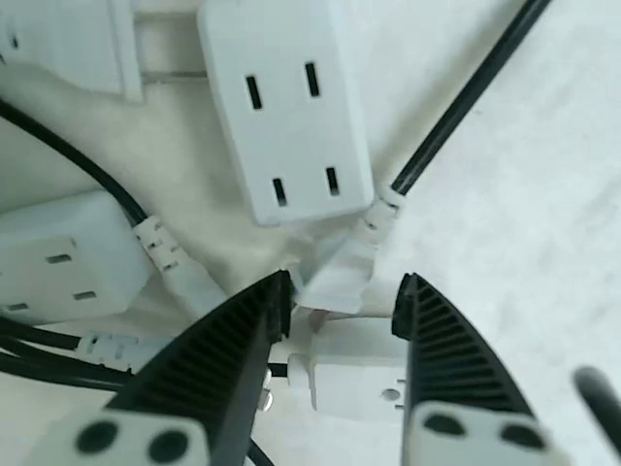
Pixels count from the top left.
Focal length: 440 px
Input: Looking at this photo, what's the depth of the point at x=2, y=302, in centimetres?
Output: Around 11.4 centimetres.
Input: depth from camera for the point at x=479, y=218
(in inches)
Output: Around 4.9 inches.
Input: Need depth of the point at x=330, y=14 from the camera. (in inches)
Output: Around 3.1 inches.
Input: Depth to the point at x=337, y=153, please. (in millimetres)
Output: Around 91 millimetres.
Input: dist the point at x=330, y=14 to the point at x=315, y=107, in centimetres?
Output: Around 1.6 centimetres.
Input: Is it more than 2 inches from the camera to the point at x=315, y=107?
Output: Yes.
